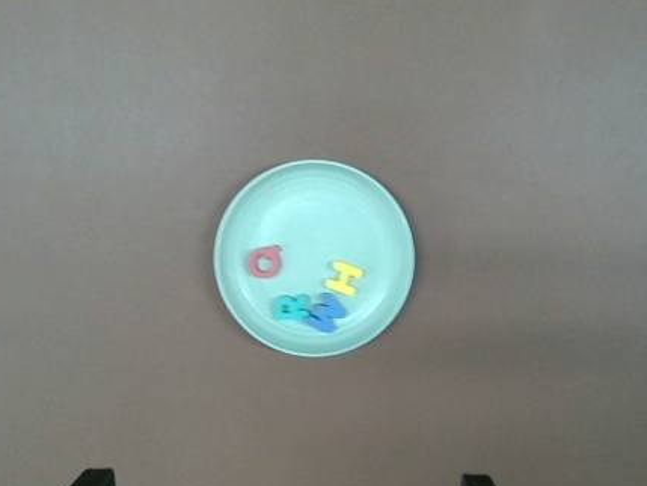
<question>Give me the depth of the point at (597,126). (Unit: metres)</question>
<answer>Its depth is about 0.609 metres.</answer>
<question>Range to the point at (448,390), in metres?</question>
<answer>The depth is 0.636 metres.</answer>
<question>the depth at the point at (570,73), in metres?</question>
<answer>It's 0.602 metres away.</answer>
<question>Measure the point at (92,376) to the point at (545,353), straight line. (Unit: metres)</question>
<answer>About 0.493 metres apart.</answer>
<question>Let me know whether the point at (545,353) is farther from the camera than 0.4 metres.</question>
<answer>Yes</answer>
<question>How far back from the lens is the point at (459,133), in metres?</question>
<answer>0.605 metres from the camera.</answer>
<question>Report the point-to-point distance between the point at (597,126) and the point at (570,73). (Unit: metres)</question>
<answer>I get 0.061 metres.</answer>
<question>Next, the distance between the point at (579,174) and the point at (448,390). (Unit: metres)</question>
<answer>Close to 0.268 metres.</answer>
